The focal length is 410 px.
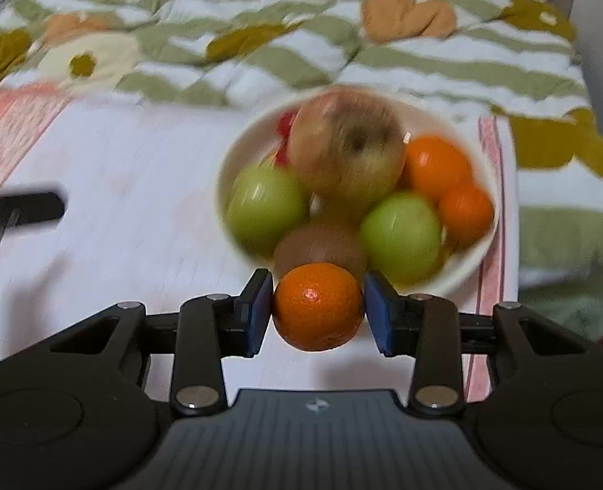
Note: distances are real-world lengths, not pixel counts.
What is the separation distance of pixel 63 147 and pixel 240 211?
9.86 inches

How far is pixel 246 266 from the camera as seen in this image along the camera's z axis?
0.790 ft

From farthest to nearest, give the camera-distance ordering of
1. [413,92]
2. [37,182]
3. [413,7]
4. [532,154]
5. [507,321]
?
[413,7] → [413,92] → [532,154] → [37,182] → [507,321]

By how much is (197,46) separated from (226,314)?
790mm

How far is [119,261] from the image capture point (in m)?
0.287

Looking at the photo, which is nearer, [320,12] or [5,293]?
[5,293]

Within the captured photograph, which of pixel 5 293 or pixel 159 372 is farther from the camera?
pixel 5 293

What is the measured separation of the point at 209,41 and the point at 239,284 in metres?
0.667

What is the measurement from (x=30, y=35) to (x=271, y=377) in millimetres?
1142

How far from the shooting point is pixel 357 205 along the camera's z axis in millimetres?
237

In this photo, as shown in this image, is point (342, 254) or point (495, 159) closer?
point (342, 254)

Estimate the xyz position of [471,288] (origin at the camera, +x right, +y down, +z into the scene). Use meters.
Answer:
(0.112, 0.031, 0.254)

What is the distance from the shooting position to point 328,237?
0.218 m

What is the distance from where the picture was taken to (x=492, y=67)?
653 mm

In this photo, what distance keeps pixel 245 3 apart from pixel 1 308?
0.878 metres

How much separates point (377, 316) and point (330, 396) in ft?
0.170

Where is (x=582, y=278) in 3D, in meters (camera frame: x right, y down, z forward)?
(0.348, 0.054, 0.422)

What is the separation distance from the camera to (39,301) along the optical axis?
0.891ft

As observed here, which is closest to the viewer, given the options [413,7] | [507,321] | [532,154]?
[507,321]

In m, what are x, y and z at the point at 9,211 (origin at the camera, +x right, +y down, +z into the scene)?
(-0.125, -0.009, 0.142)

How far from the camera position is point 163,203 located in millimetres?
315

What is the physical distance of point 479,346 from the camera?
93 millimetres

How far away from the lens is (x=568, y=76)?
61.3 centimetres
